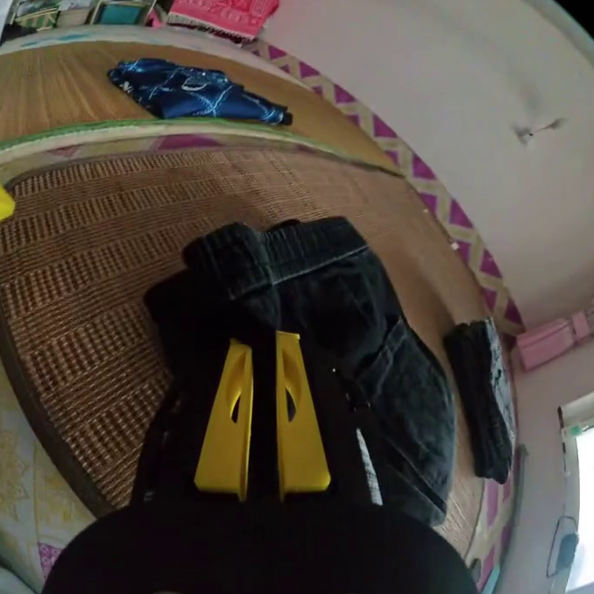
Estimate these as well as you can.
How far does the surface at <186, 156> lie from the point of view of this shot? -> Approx. 377 mm.
Is the surface at <222, 174> farther from the camera than the surface at <236, 142>? -> No.
Which is closer to where the photo was taken from, the surface at <90, 358> or the surface at <69, 434>? -> The surface at <69, 434>.
